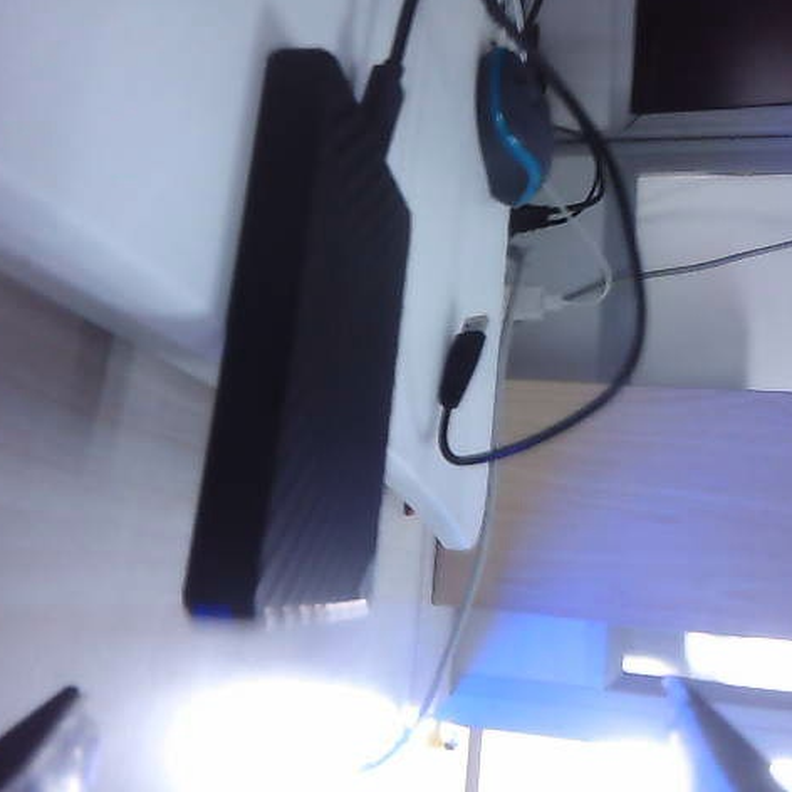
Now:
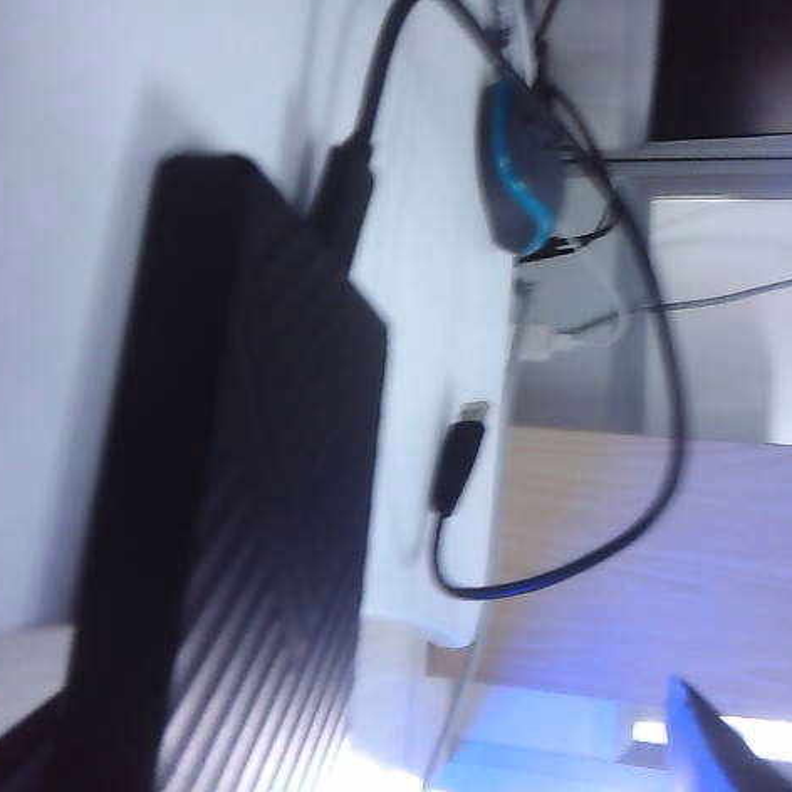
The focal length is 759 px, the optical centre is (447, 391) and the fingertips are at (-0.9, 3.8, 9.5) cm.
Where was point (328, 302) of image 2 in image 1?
[373, 171]
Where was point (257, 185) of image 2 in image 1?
[335, 65]
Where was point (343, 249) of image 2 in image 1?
[381, 137]
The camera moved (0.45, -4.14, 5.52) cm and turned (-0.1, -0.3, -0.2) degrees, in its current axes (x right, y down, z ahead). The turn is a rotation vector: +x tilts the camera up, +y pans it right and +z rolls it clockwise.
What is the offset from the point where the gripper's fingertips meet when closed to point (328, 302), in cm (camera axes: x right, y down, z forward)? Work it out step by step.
Match in image 1: (373, 171)
Lens distortion: small
Corrected for the turn = (373, 171) rotated by (0.1, 0.3, 0.2) degrees = (378, 169)
Disparity in y = 169 - 302 = -133 px
Pixels from centre = 169 - 391 = -222 px
Depth = (focal length * move down - pixels from centre * move ahead) / disparity = (759 * (-4.14) - (-222) * 5.52) / (-133) = (-3142.26 - (-1225.44)) / (-133) = -1916.82 / (-133) = 14.4 cm
Right of the camera = (x - centre x) * depth / focal length = (328 - 447) * 14.4 / 759 = -2.3 cm
Down from the camera = (y - centre y) * depth / focal length = (302 - 391) * 14.4 / 759 = -1.7 cm
From the fingertips = (right, down, depth) - fingertips = (-2.3, -1.7, 14.4) - (-0.9, 3.8, 9.5) = (-1.4, -5.5, 4.9) cm
Between the fingers? no
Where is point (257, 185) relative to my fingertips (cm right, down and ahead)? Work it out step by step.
Match in image 1: (335, 65)
Lens distortion: small
Corrected for the turn = (335, 65) rotated by (0.1, 0.3, 0.2) degrees = (340, 63)
Disparity in y = 63 - 185 = -122 px
Pixels from centre = 63 - 391 = -328 px
Depth = (focal length * move down - pixels from centre * move ahead) / disparity = (759 * (-4.14) - (-328) * 5.52) / (-122) = (-3142.26 - (-1810.56)) / (-122) = -1331.7 / (-122) = 10.9 cm
Right of the camera = (x - centre x) * depth / focal length = (257 - 447) * 10.9 / 759 = -2.7 cm
Down from the camera = (y - centre y) * depth / focal length = (185 - 391) * 10.9 / 759 = -3.0 cm
From the fingertips = (right, down, depth) - fingertips = (-2.7, -3.0, 10.9) - (-0.9, 3.8, 9.5) = (-1.8, -6.8, 1.4) cm
Between the fingers? no
